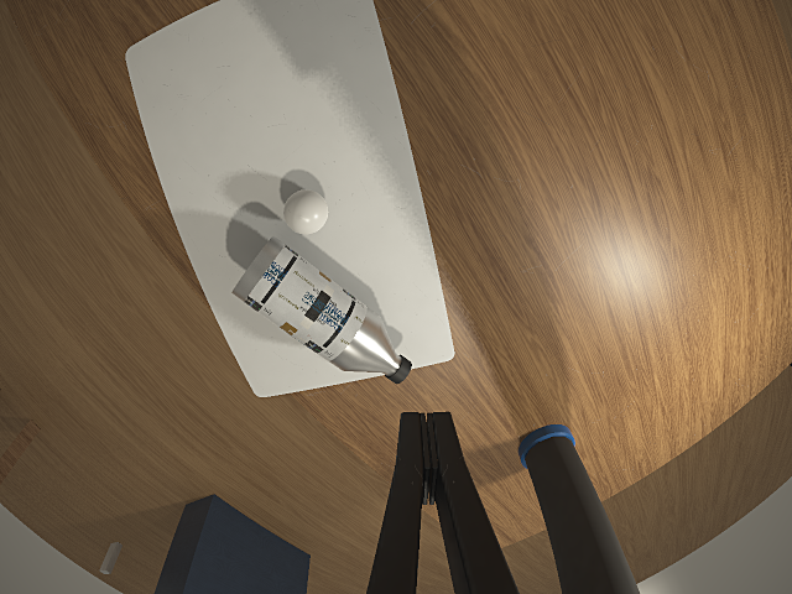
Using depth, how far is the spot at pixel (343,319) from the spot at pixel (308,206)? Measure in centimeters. 11 centimeters
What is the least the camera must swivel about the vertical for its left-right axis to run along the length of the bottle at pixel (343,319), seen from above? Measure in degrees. 42 degrees
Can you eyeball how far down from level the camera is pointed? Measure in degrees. 64 degrees
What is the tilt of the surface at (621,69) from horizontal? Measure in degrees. 0 degrees
